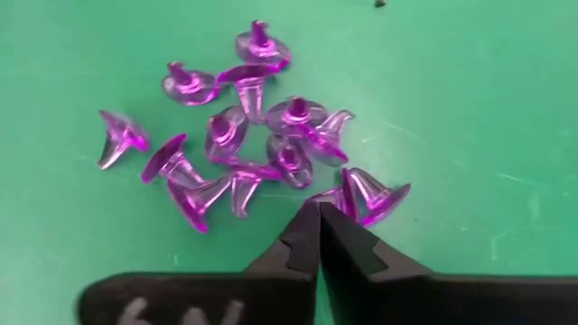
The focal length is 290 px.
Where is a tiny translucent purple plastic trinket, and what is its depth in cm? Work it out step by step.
Pixel: (127, 135)
Edge pixels: (105, 140), (148, 141)
Apparent span = sqrt((148 - 105)^2 + (141 - 140)^2) = 43 px
Real span: about 1.8 cm
Depth = focal length * real span / apparent span = 290 * 1.8 / 43 = 12.1 cm
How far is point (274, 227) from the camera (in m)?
0.12
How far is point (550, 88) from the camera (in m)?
0.12
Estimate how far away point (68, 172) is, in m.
0.12
